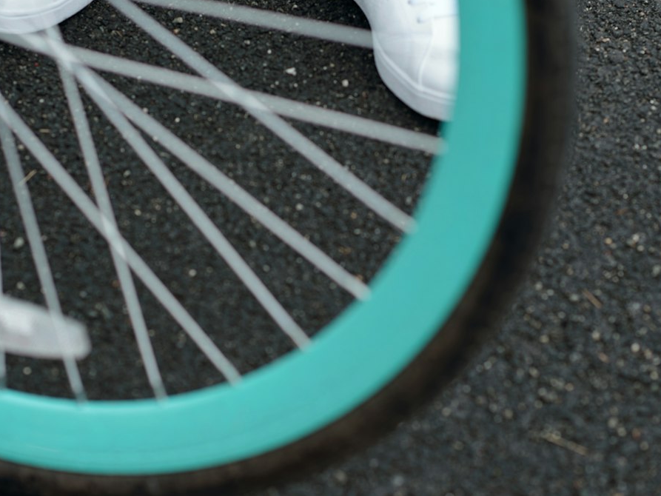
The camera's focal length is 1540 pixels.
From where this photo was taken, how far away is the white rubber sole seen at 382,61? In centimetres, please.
around 110.0 cm

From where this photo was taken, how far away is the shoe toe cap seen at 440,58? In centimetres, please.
around 107.1 cm

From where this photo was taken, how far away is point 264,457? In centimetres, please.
around 86.3 cm

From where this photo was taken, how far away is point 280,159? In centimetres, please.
around 108.4 cm

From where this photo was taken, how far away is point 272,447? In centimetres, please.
around 86.0 cm

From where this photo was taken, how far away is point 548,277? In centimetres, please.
around 103.1 cm

